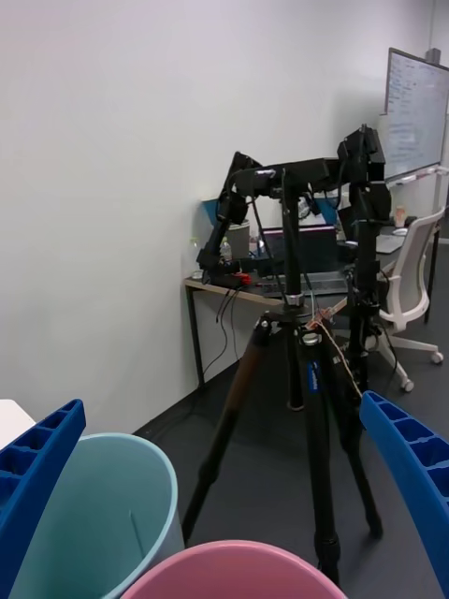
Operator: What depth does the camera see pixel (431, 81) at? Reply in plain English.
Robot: 3.27 metres from the camera.
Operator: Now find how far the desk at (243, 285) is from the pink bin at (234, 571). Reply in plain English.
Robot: Roughly 1.45 metres in a straight line.
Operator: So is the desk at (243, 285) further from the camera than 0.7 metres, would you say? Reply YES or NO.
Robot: YES.
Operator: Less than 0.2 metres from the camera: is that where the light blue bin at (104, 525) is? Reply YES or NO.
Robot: NO.
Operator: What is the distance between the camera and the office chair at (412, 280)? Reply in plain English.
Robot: 2.02 metres from the camera.
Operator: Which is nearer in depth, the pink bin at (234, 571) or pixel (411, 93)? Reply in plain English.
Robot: The pink bin at (234, 571) is nearer the lens.
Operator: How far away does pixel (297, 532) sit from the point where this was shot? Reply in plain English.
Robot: That's 1.33 metres.
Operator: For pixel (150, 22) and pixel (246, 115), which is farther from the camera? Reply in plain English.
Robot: Pixel (246, 115) is further.
